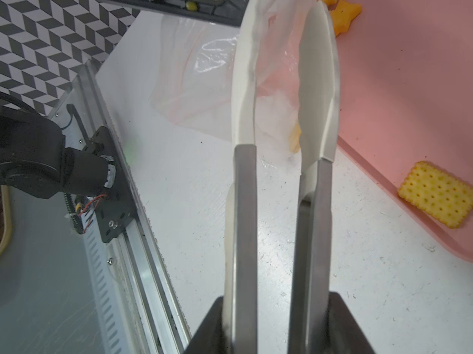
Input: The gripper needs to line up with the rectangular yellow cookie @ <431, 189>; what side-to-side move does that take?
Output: It comes to 5.0 in to the right.
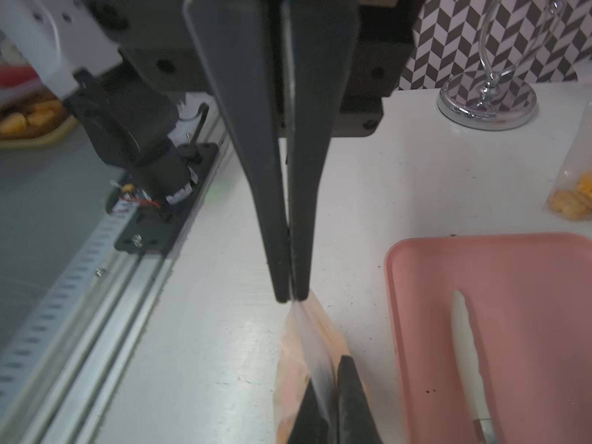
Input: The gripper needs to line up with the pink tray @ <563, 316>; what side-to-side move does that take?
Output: It comes to 10.0 in to the right.
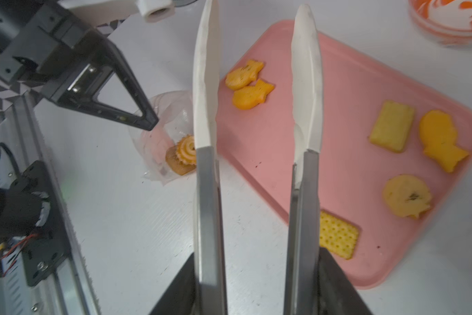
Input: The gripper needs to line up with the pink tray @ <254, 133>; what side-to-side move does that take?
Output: It comes to 0.5 in to the right.
